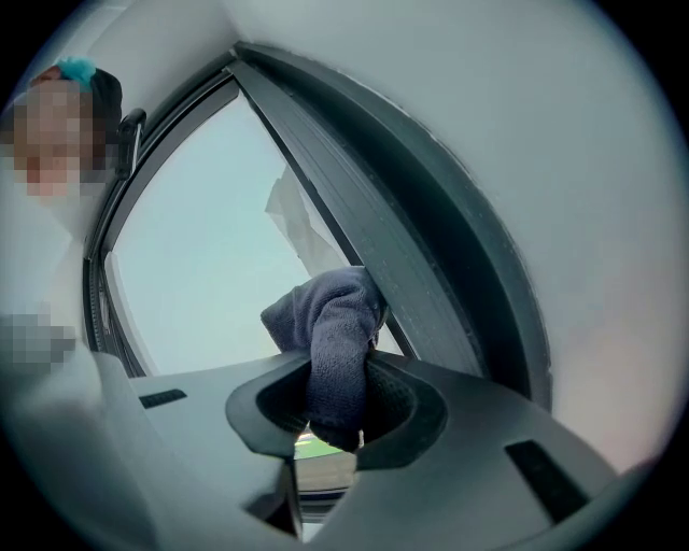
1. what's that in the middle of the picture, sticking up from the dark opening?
a dark blue-grey cloth
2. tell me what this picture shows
a fisheye view from a gripper holding a dark blue-grey cloth, with a dark frame around a pale area behind it and a person with a blurred face at the upper left.
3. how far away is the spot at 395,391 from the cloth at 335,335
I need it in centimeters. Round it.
4
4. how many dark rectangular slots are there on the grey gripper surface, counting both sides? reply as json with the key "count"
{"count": 2}
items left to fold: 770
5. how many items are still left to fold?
there are 770 items left to fold.
